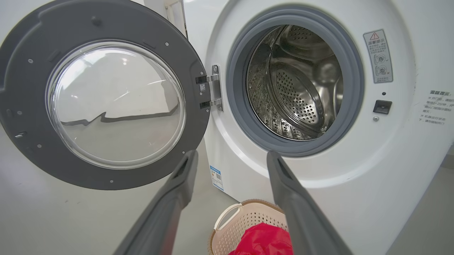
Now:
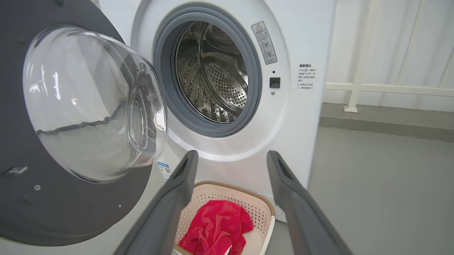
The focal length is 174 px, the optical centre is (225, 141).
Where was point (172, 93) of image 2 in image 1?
[240, 100]
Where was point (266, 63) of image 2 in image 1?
[375, 81]
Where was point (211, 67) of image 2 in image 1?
[279, 73]
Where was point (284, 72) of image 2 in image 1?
[401, 96]
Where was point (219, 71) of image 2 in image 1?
[287, 79]
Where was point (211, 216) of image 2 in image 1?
[262, 244]
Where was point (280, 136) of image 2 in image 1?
[373, 173]
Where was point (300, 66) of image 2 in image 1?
[431, 92]
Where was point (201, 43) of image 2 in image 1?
[273, 47]
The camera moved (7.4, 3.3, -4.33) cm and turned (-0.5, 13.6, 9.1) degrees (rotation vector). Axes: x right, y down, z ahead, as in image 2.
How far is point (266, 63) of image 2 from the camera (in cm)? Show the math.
Same point in image 1: (375, 81)
Lens distortion: too large to triangulate
Estimated depth ≈ 38.1 cm
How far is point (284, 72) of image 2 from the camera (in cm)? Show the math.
Same point in image 1: (401, 96)
Lens distortion: too large to triangulate
Estimated depth ≈ 37.1 cm
